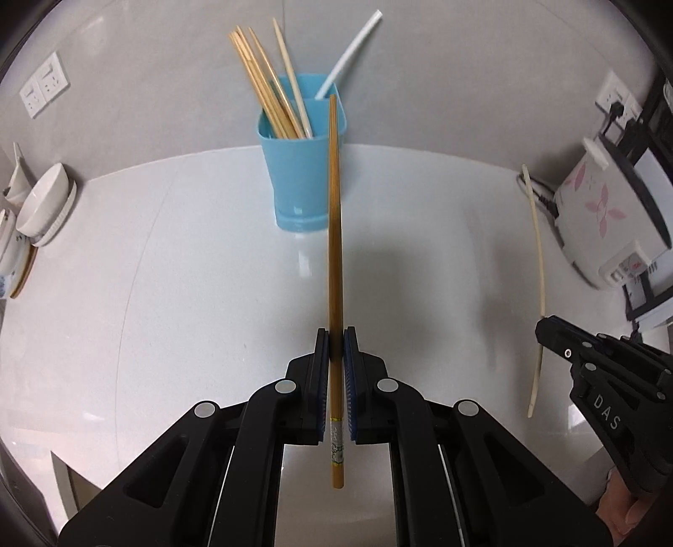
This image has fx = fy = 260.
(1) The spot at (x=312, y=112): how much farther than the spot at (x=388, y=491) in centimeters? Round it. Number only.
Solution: 6
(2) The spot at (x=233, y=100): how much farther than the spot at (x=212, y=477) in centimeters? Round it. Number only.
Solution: 23
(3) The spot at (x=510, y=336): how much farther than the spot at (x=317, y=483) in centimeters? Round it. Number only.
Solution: 7
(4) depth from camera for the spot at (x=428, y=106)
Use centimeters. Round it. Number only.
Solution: 29
